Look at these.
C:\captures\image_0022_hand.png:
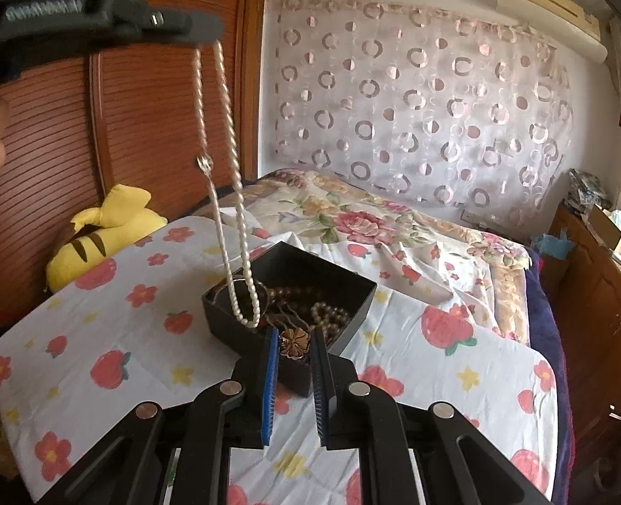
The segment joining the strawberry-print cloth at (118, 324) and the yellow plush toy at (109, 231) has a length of 461 millimeters.
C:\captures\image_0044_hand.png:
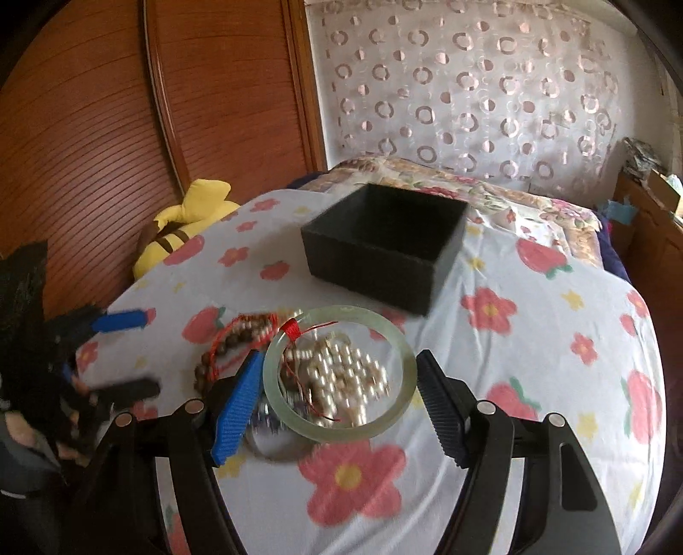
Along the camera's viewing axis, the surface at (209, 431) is 66 millimeters out.
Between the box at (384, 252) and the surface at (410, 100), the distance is 1970 millimeters.
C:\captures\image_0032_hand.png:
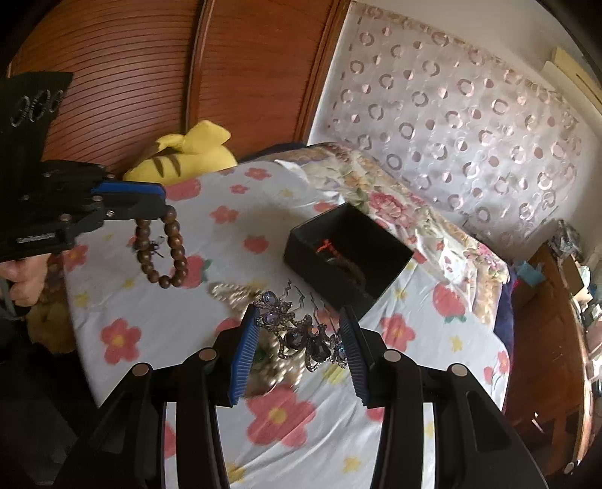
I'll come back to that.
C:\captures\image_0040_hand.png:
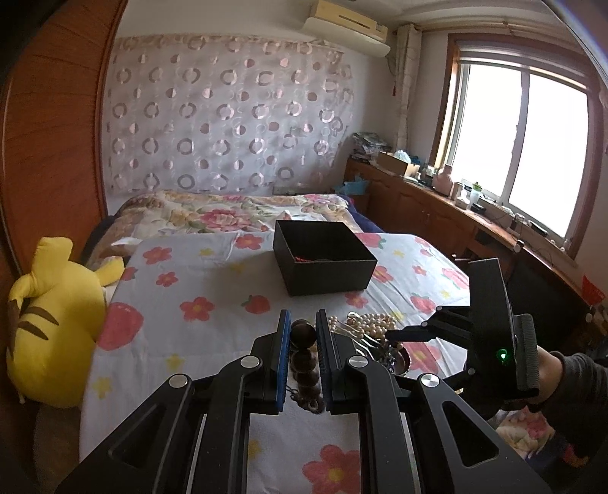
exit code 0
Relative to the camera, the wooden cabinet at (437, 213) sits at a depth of 1403 millimeters.
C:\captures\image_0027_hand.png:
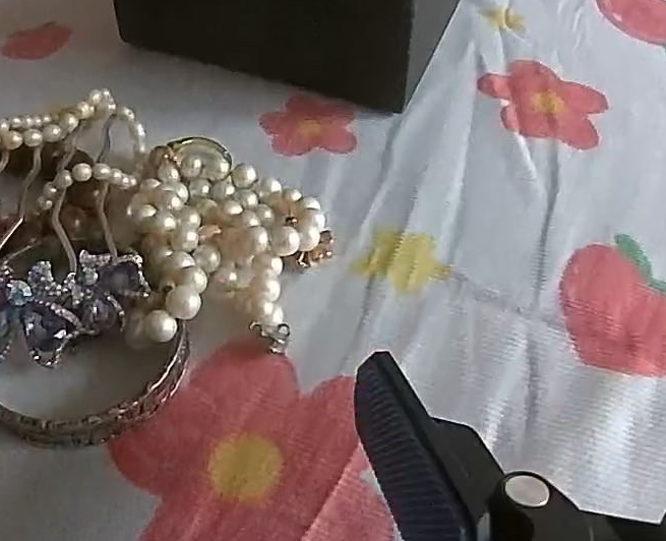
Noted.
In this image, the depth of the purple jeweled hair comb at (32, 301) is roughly 138 millimeters.
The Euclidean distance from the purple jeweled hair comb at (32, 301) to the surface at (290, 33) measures 132 millimeters.
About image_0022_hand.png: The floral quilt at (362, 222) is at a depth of 1117 millimeters.
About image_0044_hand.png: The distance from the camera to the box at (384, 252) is 191 millimeters.
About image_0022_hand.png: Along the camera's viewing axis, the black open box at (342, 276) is 297 millimeters out.
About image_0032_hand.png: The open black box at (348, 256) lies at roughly 339 millimeters from the camera.
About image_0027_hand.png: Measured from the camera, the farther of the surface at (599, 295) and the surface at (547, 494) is the surface at (599, 295).
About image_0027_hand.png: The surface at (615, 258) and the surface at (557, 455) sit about 70 millimeters from each other.
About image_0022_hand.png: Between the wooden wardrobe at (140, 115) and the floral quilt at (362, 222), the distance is 945 millimeters.
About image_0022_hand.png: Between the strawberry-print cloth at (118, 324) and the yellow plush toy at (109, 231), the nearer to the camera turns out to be the strawberry-print cloth.
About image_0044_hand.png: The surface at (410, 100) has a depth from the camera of 1533 millimeters.
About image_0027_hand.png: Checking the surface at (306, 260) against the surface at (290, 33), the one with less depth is the surface at (306, 260).
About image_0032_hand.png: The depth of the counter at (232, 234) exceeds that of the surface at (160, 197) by 194 millimeters.
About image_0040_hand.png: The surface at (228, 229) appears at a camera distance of 1019 millimeters.
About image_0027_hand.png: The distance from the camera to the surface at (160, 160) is 187 millimeters.
